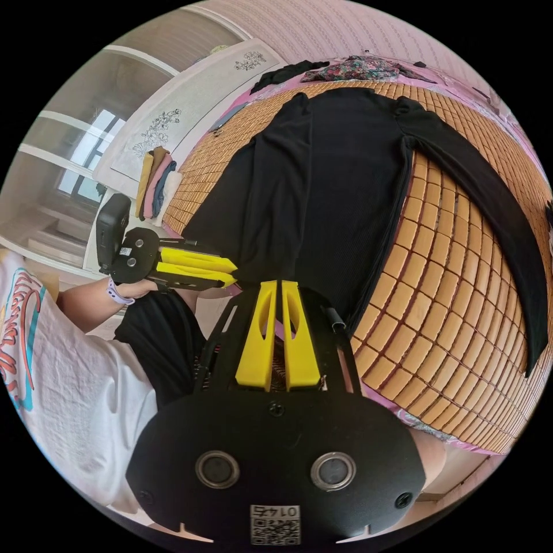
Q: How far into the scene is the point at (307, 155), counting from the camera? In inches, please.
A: approximately 9.0 inches
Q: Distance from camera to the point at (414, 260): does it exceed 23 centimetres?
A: nope
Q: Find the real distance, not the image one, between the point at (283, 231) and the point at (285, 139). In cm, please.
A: approximately 24.1 centimetres
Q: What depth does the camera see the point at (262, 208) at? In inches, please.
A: approximately 9.7 inches
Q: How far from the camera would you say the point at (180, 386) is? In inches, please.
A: approximately 9.0 inches
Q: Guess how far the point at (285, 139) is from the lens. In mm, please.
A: approximately 266 millimetres
